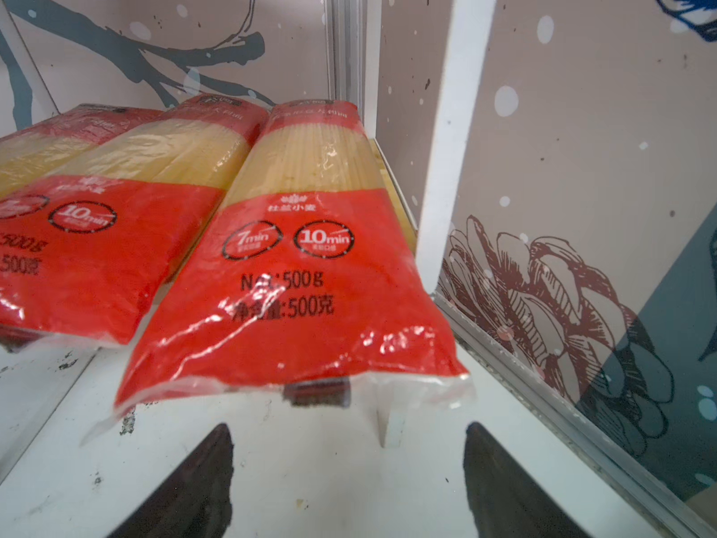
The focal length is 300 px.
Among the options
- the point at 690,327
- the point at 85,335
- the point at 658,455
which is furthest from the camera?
the point at 658,455

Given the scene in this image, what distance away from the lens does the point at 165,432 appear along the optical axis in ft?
0.78

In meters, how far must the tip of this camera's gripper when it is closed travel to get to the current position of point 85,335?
0.09

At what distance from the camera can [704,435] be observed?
0.736 feet

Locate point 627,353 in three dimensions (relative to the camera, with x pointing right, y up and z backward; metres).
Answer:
(0.216, -0.064, -0.251)

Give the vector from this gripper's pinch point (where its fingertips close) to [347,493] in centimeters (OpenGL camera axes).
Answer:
(-0.4, -9.5, -11.4)

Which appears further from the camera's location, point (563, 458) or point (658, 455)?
point (658, 455)

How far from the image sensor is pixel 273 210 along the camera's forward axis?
0.12 metres

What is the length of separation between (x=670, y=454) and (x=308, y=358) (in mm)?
328

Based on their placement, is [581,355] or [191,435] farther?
[581,355]

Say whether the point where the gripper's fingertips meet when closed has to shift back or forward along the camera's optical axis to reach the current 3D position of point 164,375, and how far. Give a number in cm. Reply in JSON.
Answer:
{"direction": "back", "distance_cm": 1.9}

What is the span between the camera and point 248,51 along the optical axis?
391 millimetres

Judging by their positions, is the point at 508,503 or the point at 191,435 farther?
the point at 191,435

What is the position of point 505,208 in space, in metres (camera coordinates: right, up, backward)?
(0.144, 0.056, -0.302)

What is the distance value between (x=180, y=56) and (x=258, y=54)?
0.312 feet

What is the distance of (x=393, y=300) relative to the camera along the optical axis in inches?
3.47

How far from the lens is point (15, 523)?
192 millimetres

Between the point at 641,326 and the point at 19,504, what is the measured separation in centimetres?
45.9

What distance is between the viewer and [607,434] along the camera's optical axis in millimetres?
288

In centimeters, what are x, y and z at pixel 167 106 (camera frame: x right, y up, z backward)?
(-24.6, 19.5, -37.7)

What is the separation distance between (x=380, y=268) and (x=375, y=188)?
0.06 metres

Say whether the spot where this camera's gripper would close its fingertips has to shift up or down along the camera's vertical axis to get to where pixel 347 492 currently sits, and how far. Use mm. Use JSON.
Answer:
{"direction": "down", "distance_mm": 95}

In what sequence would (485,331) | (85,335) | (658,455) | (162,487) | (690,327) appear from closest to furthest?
1. (162,487)
2. (85,335)
3. (690,327)
4. (658,455)
5. (485,331)

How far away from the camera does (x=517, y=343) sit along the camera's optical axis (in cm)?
34.3

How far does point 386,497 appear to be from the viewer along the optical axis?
0.682 feet

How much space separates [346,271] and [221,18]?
43.1cm

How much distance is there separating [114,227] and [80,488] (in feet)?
0.68
